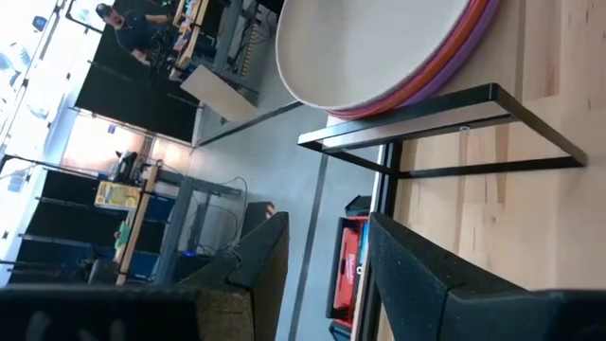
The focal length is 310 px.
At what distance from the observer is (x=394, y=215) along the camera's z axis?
42.8 cm

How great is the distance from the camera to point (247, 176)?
122.22 inches

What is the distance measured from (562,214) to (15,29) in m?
4.536

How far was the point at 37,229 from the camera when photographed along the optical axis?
10.325 feet

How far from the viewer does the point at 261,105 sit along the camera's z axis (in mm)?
3387

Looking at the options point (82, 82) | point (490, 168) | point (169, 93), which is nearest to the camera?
point (490, 168)

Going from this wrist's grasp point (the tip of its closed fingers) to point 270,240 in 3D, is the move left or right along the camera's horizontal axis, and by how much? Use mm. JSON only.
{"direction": "left", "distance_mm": 19}

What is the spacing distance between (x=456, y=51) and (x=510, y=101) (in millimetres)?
48

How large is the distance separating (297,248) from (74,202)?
9.089ft

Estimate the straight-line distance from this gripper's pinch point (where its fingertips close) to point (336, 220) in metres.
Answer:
1.784

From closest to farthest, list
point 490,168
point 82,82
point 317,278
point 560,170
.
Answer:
point 560,170, point 490,168, point 317,278, point 82,82

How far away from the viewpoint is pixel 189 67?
332.4 centimetres

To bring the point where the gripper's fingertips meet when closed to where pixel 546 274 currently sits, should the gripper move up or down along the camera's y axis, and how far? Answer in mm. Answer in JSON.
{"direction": "down", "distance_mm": 72}

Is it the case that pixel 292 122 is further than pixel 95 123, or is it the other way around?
pixel 95 123

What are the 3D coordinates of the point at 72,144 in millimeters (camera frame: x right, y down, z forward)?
(-2606, -320, 3398)

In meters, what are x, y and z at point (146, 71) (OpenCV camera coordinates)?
(-2.009, -1.285, 3.853)

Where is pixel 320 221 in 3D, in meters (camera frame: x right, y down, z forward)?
(0.100, 0.310, 1.980)

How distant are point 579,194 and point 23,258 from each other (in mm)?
4309

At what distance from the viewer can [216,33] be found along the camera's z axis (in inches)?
136.52

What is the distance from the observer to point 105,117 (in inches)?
141.60

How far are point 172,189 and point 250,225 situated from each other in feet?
3.175

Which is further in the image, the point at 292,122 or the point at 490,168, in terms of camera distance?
the point at 292,122

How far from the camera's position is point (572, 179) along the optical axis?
27.7 cm

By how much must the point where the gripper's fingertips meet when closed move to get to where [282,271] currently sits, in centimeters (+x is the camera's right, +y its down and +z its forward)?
(-1.6, 0.9, -2.3)

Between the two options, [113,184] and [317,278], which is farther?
[113,184]

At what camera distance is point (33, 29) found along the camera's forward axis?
319.3 cm

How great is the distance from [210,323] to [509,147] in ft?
1.236
